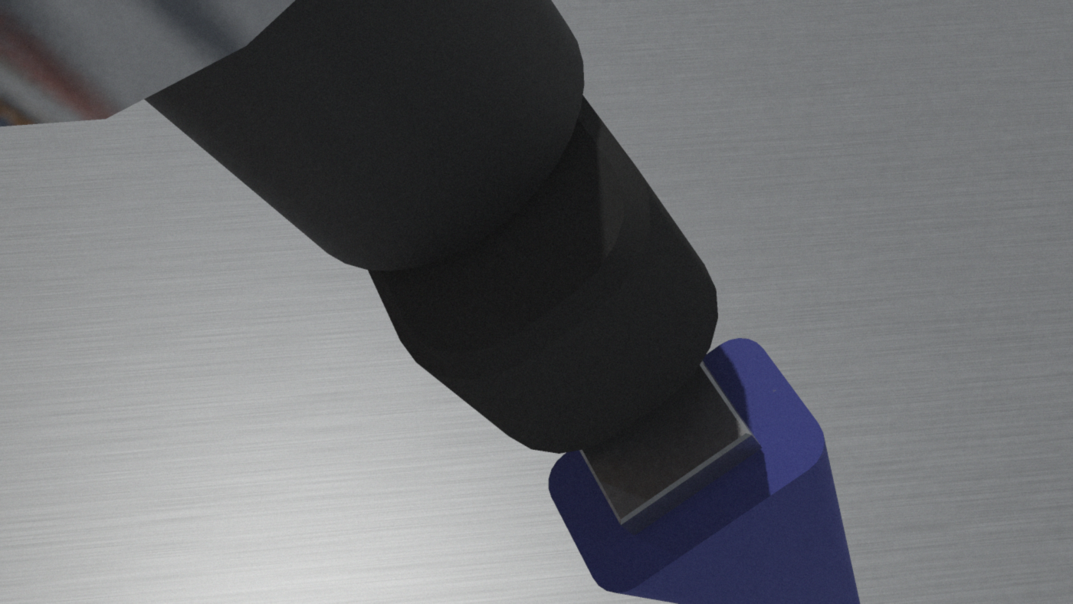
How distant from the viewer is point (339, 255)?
164 mm

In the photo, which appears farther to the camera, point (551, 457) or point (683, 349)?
point (551, 457)

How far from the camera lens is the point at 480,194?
0.495 feet

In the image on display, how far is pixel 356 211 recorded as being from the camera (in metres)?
0.148

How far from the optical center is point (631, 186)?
6.08 inches

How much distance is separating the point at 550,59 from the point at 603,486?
0.062m

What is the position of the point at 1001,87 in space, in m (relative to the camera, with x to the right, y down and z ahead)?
(0.417, -0.192, 1.047)

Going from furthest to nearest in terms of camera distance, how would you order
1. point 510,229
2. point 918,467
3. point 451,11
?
point 918,467, point 510,229, point 451,11

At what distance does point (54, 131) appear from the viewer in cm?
101.5

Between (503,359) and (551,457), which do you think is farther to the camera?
(551,457)

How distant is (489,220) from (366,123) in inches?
0.99

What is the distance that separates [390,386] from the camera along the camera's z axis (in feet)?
2.384

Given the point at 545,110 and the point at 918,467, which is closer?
the point at 545,110

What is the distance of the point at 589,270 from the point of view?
0.150m

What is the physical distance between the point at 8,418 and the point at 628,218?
65.5 centimetres

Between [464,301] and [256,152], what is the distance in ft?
0.113

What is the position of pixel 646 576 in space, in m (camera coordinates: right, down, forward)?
(0.016, 0.039, 0.168)

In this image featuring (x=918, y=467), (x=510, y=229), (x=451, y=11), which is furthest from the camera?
(x=918, y=467)

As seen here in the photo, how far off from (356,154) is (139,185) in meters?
0.853

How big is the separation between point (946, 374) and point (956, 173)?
260mm

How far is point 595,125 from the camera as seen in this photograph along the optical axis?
163 mm

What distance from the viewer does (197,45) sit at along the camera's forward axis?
0.350 feet

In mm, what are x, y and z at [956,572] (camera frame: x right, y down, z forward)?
(215, 138, 598)
